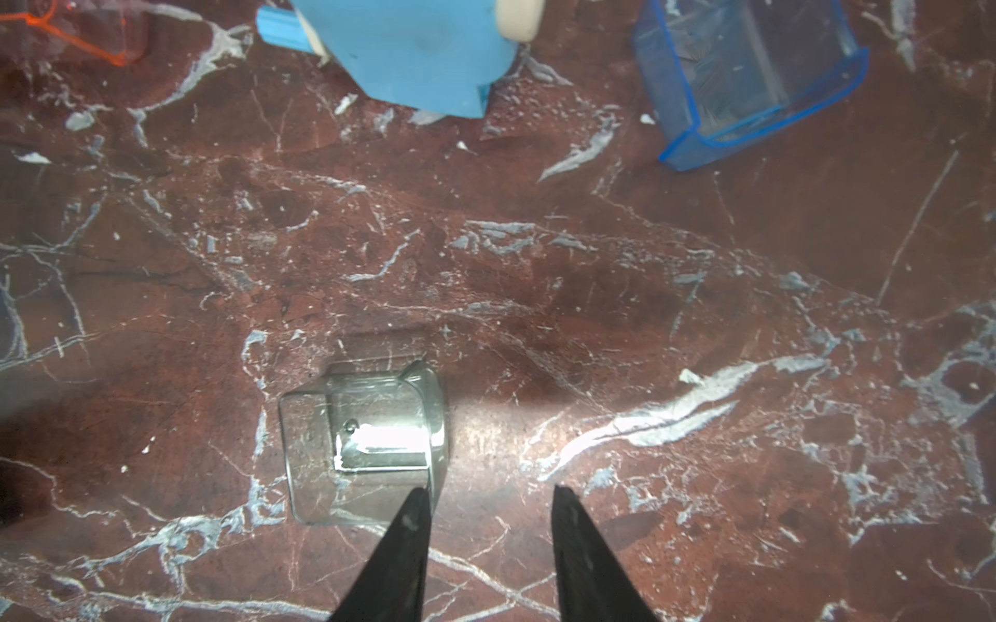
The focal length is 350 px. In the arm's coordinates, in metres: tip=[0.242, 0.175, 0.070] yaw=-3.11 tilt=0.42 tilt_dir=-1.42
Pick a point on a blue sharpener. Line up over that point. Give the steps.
Blue sharpener: at (410, 47)
Where the gripper would land: (498, 421)
Error right in the image: about -0.024 m
Error up in the image: about 0.118 m
Image right, in the arm's axes = (cos(yaw), sin(yaw)) = (cos(-3.11), sin(-3.11)) = (-1.000, -0.032)
Image up, in the arm's axes = (-sin(yaw), cos(yaw)) = (0.032, -1.000)
Move = error right * image right + error up * image up = -0.024 * (-1.000, -0.032) + 0.118 * (0.032, -1.000) = (0.028, -0.117) m
Goal = tip + move = (0.242, 0.175) + (0.028, -0.117) = (0.270, 0.058) m
Length of the move = sqrt(0.028^2 + (-0.117)^2) = 0.120 m
Lined up before the move (within 0.02 m)? 0.120 >= 0.02, so no
